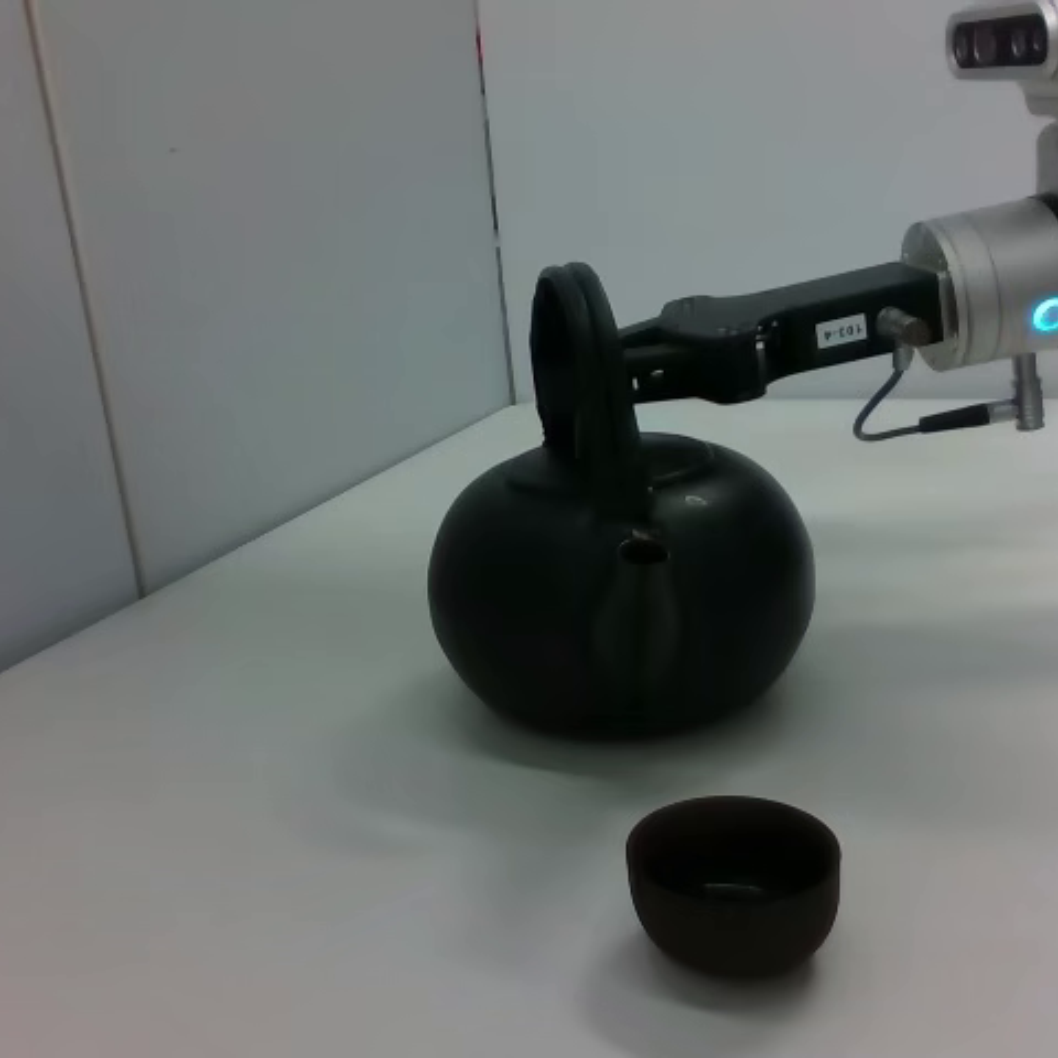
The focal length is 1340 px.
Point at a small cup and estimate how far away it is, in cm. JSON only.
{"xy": [732, 876], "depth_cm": 35.1}
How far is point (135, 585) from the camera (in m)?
0.668
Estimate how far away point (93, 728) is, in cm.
52.1
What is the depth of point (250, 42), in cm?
71.0
